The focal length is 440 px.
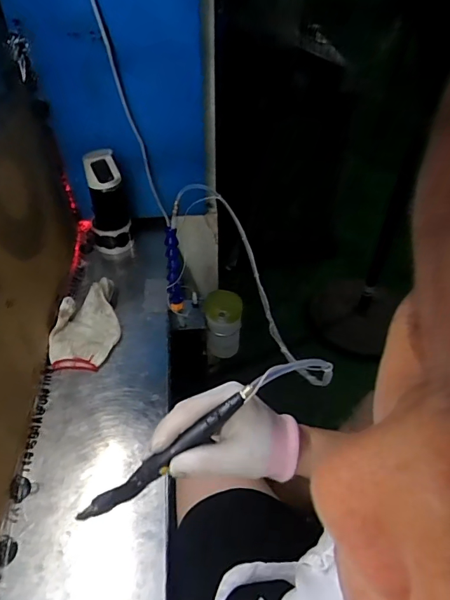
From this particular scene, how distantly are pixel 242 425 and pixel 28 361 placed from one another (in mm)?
441

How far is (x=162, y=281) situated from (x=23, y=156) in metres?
0.32

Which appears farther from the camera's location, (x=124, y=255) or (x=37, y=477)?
(x=124, y=255)

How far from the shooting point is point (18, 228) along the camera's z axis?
2.208 ft

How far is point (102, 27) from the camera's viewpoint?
0.72 m

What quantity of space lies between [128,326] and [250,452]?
47.9 centimetres

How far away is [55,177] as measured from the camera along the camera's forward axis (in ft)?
2.85

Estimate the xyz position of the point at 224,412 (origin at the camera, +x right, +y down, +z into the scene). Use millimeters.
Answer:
(0, 85, 332)

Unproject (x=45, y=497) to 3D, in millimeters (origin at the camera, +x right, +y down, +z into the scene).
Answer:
(-230, 253, 566)

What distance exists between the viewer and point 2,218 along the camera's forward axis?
0.63 meters

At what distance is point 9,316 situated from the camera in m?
0.63

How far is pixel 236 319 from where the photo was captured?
2.834ft

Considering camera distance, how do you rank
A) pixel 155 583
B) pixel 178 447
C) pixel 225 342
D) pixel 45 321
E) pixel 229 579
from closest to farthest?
pixel 178 447, pixel 229 579, pixel 155 583, pixel 45 321, pixel 225 342

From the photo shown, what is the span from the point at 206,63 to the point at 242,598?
85.6 cm

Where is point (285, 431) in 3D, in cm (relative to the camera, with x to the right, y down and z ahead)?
(5.1, 11.1, 37.2)

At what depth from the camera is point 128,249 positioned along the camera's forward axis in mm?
941

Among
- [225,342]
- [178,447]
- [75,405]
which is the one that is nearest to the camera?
[178,447]

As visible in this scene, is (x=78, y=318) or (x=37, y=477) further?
(x=78, y=318)

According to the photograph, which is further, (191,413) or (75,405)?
(75,405)

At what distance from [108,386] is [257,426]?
39.6 cm

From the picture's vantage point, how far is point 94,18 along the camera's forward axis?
71.3 centimetres

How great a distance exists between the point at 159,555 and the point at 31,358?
0.34 metres

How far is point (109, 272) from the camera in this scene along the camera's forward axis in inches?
35.90
